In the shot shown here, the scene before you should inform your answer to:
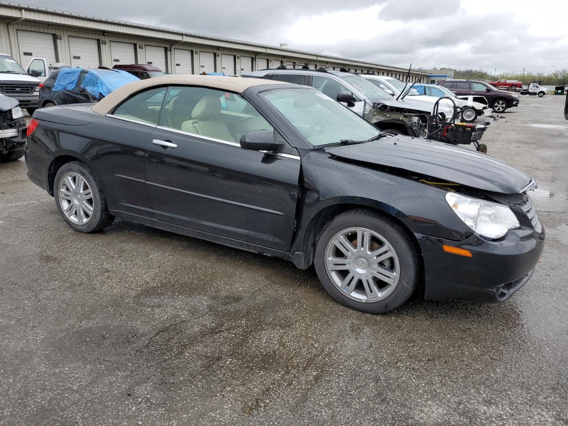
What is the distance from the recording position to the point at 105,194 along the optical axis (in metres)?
4.21

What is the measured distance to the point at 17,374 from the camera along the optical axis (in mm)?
2398

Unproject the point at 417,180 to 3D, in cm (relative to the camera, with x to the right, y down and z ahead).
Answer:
(88, -21, 295)

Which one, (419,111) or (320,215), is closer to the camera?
(320,215)

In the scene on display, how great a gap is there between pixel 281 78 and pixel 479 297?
304 inches

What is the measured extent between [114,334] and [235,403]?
39.8 inches

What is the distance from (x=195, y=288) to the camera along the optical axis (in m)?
3.44

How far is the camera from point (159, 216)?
3.94 metres

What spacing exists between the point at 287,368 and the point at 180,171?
1.89 metres

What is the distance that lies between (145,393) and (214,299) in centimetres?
105

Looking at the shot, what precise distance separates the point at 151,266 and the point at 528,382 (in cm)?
287

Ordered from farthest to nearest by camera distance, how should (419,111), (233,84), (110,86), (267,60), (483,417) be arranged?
(267,60) > (110,86) > (419,111) > (233,84) > (483,417)

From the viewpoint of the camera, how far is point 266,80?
4.11 meters

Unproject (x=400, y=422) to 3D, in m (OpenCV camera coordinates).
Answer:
(0.56, 1.00, 2.14)

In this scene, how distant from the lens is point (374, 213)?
119 inches

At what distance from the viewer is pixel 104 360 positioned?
254 centimetres

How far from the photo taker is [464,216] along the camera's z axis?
2.78m

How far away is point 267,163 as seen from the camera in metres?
3.31

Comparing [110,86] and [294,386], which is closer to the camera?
[294,386]

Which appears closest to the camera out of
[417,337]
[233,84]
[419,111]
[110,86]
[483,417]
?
[483,417]

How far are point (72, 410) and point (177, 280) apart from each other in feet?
4.87

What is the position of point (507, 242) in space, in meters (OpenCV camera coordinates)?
(1.38, 0.18, 2.75)

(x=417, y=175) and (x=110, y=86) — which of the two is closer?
(x=417, y=175)
